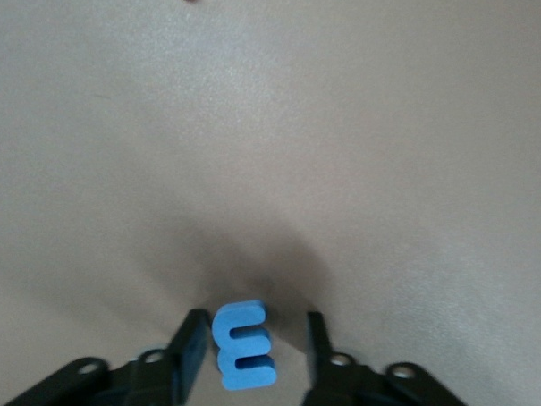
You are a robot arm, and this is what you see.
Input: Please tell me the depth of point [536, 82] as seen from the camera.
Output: 14.4 cm
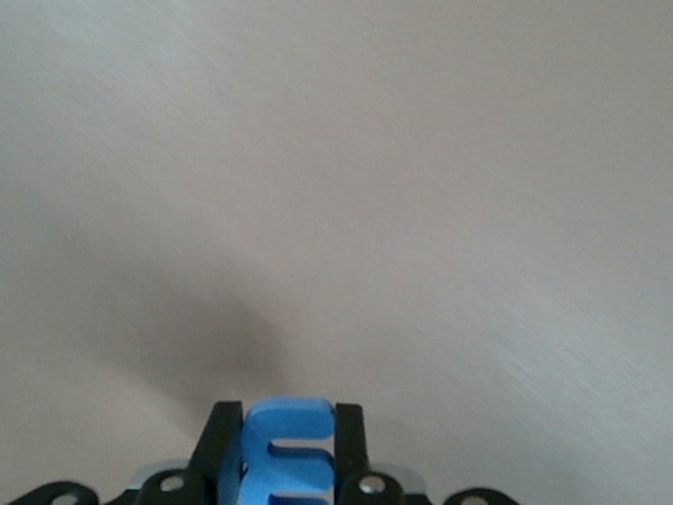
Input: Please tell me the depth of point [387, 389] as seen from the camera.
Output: 19.9 cm
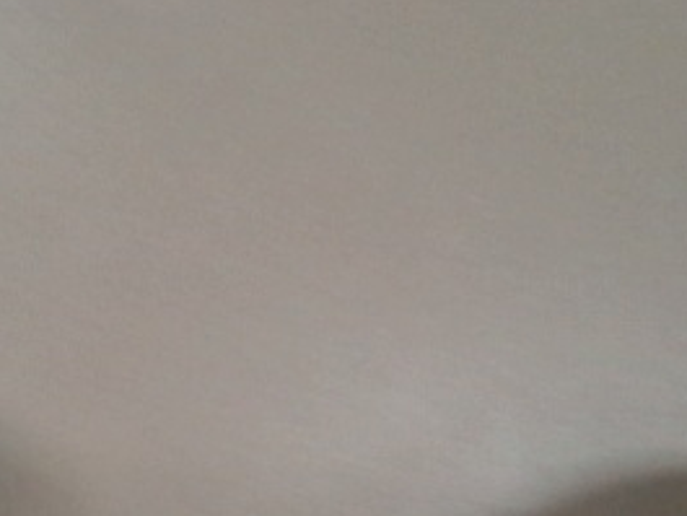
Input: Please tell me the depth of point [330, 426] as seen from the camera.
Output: 24.0 cm
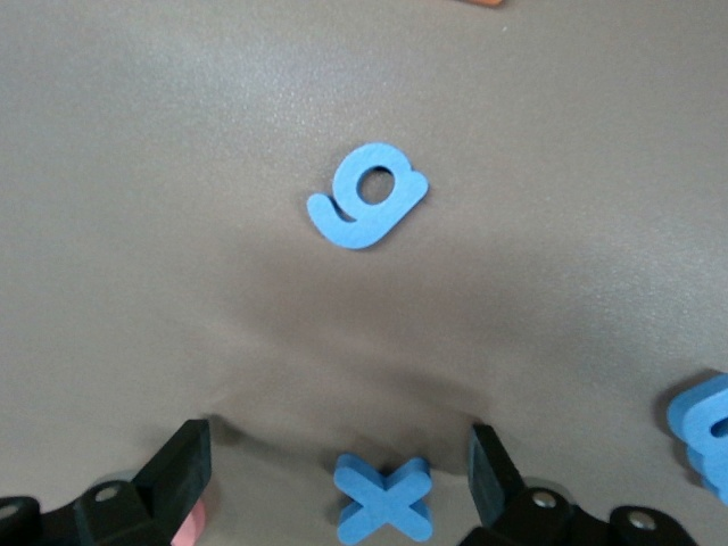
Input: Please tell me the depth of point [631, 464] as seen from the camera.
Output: 14.4 cm
